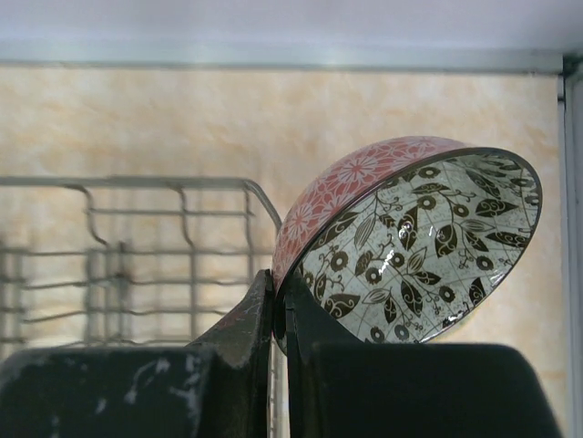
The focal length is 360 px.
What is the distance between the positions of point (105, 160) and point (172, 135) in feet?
0.231

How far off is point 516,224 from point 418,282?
50 millimetres

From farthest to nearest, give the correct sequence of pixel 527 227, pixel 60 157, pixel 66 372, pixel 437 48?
pixel 437 48 > pixel 60 157 > pixel 527 227 > pixel 66 372

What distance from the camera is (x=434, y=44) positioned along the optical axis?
37.6cm

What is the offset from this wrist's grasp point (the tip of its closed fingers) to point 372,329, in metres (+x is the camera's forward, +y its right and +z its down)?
(0.019, 0.042, 0.031)

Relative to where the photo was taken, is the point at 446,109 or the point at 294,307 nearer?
the point at 294,307

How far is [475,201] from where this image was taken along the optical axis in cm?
15.9

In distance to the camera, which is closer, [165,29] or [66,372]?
[66,372]

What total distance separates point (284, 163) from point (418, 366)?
0.341 m

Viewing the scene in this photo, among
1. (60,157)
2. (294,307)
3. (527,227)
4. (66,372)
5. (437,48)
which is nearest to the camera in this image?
(66,372)

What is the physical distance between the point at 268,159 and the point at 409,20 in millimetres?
192

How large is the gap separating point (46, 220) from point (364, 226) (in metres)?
0.329

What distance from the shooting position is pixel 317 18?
1.112 feet

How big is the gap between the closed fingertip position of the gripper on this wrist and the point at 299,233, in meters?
0.039

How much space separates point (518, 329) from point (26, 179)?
1.749 ft

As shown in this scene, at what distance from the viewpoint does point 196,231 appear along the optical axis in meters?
0.358

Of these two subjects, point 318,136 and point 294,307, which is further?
point 318,136

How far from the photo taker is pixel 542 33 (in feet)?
1.190

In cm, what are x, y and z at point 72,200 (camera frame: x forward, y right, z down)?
(34.9, -21.6, -2.1)

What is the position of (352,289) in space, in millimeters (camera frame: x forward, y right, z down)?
(169, 29, 32)

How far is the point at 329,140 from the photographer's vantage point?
37.0cm

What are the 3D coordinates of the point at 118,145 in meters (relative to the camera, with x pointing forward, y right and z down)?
(0.353, -0.172, -0.076)

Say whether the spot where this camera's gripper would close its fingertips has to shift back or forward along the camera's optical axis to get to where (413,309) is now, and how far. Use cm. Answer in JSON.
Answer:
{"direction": "forward", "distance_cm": 2.3}

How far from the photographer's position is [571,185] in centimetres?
39.2

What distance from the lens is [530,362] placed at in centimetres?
38.5

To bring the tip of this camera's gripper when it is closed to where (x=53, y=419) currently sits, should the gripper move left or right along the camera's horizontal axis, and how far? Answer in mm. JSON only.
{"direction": "left", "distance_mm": 16}

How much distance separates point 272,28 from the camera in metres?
0.353
